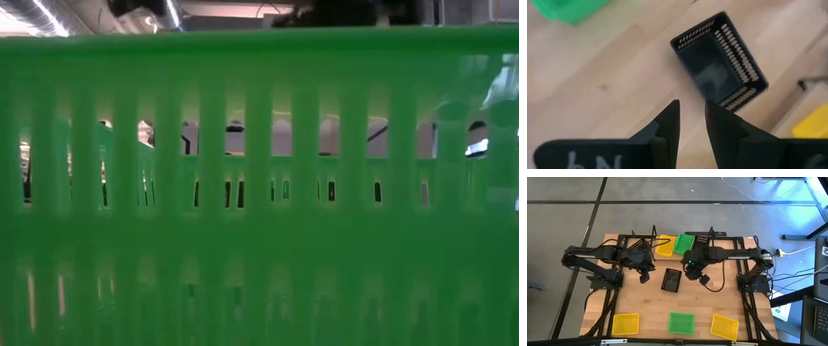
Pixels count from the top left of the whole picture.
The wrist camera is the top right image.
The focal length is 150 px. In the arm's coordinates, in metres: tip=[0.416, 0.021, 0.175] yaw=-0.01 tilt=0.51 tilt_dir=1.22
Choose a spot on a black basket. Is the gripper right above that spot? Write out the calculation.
Black basket: at (717, 70)
Going straight down, the gripper lands at: (663, 105)
Gap right in the image ≈ 0.109 m
Gap up in the image ≈ 0.071 m
Image right, in the arm's axes = (cos(yaw), sin(yaw)) = (cos(-0.01), sin(-0.01)) = (1.000, -0.010)
Image up, in the arm's axes = (-sin(yaw), cos(yaw)) = (0.010, 1.000)
Move = gap right × image right + gap up × image up = 0.109 × (1.000, -0.010) + 0.071 × (0.010, 1.000) = (0.110, 0.070) m
Target = tip + move = (0.416, 0.021) + (0.110, 0.070) = (0.526, 0.091) m
Distance to move = √(0.110² + 0.070²) = 0.130 m
Lined up (within 0.02 m)? 0.130 ≥ 0.02, so no
